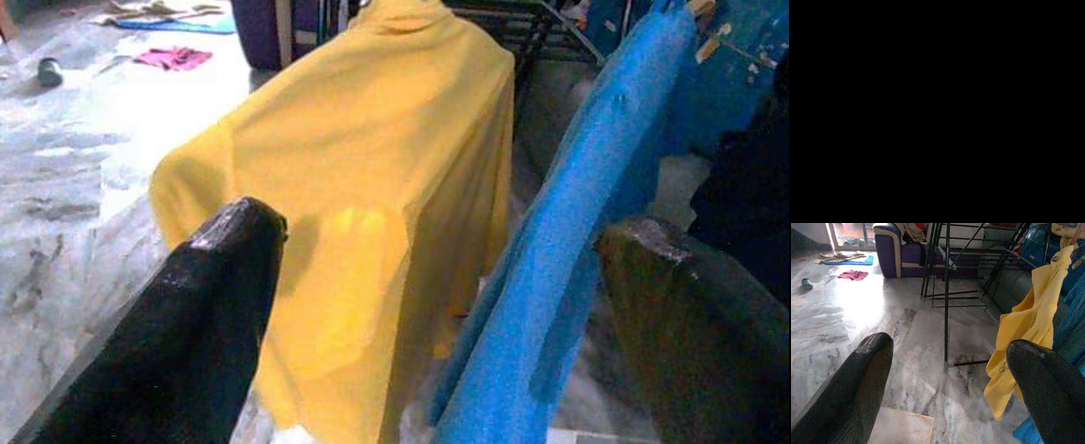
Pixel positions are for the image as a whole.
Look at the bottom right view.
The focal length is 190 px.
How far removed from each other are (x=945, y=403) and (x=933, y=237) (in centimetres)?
90.7

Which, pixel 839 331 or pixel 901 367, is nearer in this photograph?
pixel 901 367

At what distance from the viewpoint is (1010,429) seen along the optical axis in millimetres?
827

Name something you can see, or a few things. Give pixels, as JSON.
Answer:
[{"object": "yellow garment", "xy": [1030, 329]}]

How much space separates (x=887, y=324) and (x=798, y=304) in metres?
0.699

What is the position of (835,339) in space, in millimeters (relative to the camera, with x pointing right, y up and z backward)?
(-638, -44, -1137)

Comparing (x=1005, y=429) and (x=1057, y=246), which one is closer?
(x=1005, y=429)

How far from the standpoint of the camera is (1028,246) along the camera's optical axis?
118.7 cm

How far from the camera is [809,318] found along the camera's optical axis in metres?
1.266

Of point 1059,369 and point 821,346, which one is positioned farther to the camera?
point 821,346

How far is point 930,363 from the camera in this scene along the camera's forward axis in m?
1.067

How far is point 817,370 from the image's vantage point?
3.154 ft

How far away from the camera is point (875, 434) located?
0.758 m

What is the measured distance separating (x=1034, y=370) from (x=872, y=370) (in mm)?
66

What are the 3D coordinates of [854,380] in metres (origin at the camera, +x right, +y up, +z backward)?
(-0.028, -0.016, -0.062)

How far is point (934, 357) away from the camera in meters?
1.108

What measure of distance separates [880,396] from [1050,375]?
71 millimetres

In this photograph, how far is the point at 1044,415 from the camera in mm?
73
